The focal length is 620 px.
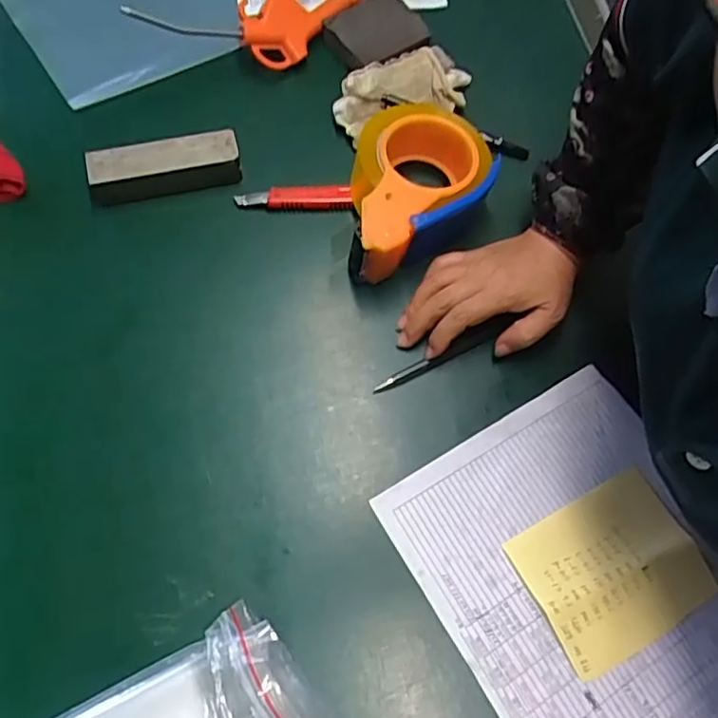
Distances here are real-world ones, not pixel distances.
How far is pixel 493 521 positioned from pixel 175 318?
290 mm

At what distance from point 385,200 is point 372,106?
15.1cm

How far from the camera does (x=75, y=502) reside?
440 mm

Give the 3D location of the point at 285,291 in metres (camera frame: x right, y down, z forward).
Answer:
(-0.060, -0.055, 0.508)

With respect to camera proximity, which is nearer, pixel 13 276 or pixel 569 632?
pixel 569 632

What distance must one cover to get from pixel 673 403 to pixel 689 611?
228mm

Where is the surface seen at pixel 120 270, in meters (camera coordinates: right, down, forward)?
(-0.194, -0.072, 0.508)

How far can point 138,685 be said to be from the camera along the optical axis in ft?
1.249

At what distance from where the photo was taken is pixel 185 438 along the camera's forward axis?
458mm

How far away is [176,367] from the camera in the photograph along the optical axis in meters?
0.486

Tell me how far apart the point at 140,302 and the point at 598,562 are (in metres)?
0.396

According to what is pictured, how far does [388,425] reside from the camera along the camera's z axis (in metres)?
0.467

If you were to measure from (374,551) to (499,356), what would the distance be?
17.5 cm

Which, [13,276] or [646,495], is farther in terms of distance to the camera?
[13,276]

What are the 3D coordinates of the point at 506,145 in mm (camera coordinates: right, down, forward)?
(134, -193, 566)

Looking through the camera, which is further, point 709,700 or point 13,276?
point 13,276

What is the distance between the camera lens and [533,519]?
1.457 feet

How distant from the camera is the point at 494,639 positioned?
0.411m

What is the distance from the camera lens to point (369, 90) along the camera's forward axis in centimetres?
57.3

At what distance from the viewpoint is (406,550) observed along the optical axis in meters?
0.430

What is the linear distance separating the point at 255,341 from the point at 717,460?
0.337m
